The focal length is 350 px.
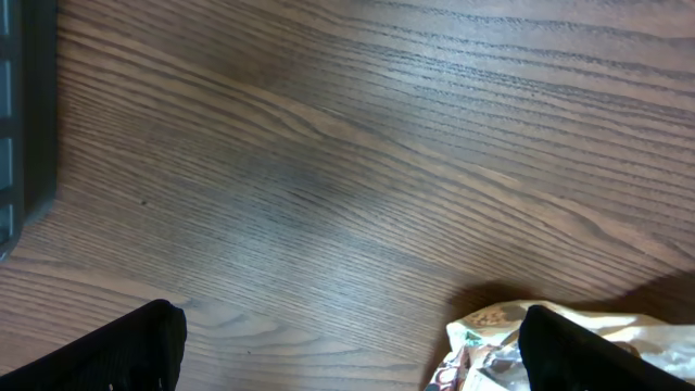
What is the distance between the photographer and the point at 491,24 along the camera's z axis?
19.1cm

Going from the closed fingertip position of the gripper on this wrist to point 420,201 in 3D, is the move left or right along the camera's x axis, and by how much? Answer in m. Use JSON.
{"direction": "right", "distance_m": 0.047}

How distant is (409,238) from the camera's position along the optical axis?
0.785 feet

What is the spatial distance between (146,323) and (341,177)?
0.153 m

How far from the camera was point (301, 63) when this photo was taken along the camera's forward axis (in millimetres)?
198

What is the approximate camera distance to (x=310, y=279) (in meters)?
0.252

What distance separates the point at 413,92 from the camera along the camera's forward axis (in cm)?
20.4

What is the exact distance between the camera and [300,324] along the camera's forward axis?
26.6 centimetres

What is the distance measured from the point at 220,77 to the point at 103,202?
11.8cm

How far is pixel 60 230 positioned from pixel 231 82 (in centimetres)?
16.1

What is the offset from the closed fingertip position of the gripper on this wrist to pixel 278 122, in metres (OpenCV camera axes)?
(-0.041, -0.078, 0.115)

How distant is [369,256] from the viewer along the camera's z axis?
0.803ft

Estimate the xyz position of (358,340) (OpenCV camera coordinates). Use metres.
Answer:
(0.007, 0.111, 0.272)

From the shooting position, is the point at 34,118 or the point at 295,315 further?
the point at 295,315

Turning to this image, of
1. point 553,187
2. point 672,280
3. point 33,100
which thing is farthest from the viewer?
point 672,280

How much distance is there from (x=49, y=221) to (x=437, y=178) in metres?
0.259

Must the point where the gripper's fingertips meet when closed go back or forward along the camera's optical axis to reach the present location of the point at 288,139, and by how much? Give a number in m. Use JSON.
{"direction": "forward", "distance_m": 0.119}

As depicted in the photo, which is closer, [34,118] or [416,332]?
[34,118]

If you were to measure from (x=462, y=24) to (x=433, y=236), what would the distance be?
13.0 cm

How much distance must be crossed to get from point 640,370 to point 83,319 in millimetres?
333

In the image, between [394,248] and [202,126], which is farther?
[394,248]

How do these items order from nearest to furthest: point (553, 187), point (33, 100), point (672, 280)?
point (33, 100), point (553, 187), point (672, 280)

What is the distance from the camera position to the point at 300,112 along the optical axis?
0.208 meters

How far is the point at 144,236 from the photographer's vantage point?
9.41 inches

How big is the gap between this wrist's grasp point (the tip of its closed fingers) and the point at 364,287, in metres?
0.162

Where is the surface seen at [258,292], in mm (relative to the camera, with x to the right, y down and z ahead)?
(-66, 70, 256)

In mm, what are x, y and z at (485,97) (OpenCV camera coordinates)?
(80, -58, 205)
